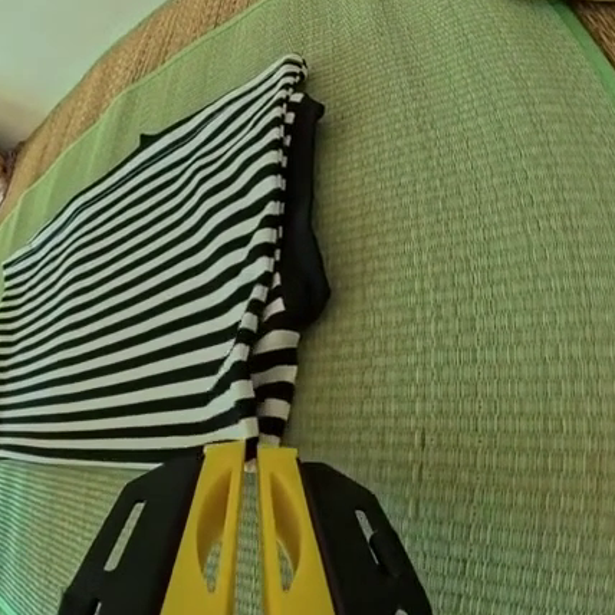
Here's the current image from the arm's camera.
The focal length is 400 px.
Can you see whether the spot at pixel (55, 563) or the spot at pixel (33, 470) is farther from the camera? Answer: The spot at pixel (33, 470)
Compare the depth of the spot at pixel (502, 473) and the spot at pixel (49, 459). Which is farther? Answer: The spot at pixel (49, 459)
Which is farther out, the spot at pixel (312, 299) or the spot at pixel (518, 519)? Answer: The spot at pixel (312, 299)
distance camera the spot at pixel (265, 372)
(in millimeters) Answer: 208 millimetres
